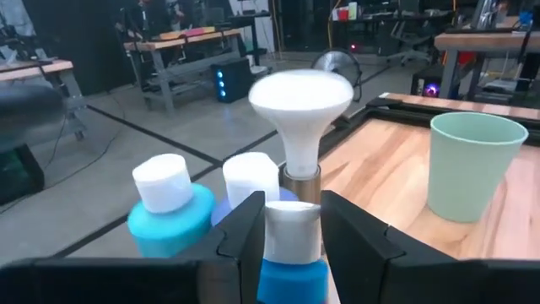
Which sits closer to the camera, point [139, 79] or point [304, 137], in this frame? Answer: point [304, 137]
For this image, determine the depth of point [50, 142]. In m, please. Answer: 2.78
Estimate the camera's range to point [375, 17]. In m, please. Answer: 3.44
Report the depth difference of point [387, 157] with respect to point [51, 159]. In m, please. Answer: -2.08
